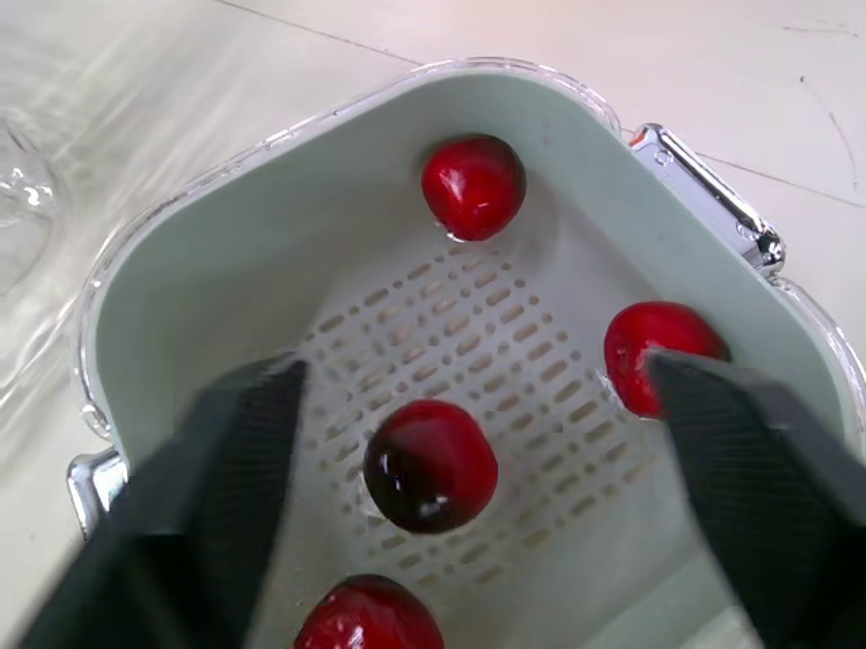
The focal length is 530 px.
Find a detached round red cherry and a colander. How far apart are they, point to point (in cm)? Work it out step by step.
Detached round red cherry: at (474, 181), depth ≈ 15.7 cm
Colander: at (320, 203), depth ≈ 16.0 cm
Gap across the image ≈ 4.7 cm
Depth gap = 16.0 − 15.7 = 0.3 cm
Total distance = √(gap across the image² + depth gap²) = √(4.7² + 0.3²) = 4.7 cm
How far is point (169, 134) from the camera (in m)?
0.242
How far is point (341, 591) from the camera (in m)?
0.119
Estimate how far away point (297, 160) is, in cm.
14.4
